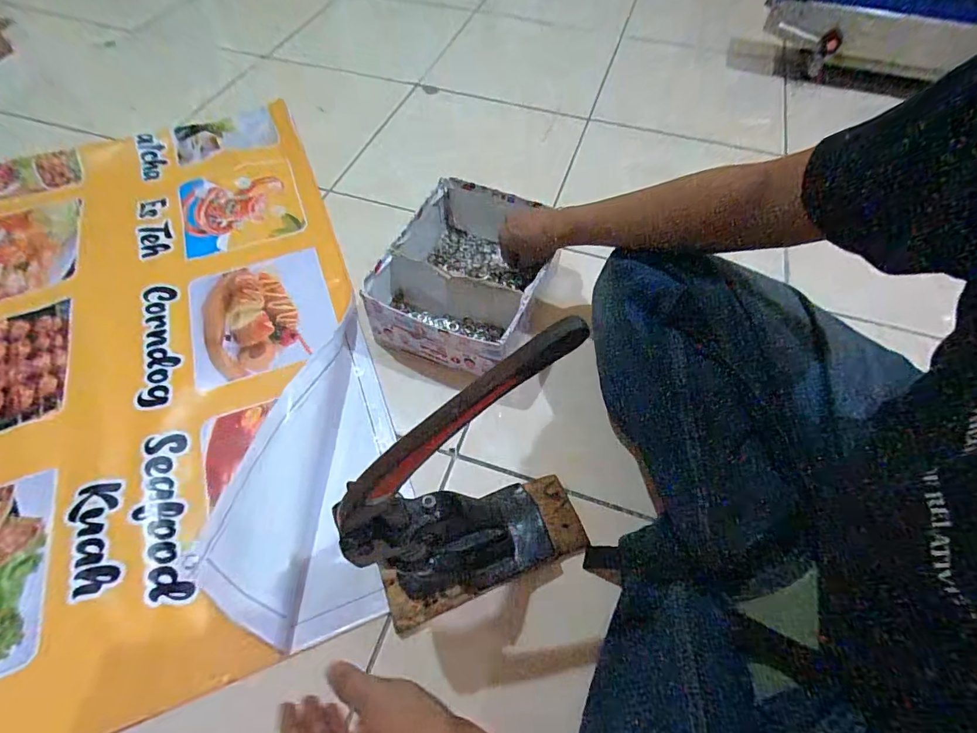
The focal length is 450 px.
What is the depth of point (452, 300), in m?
0.605
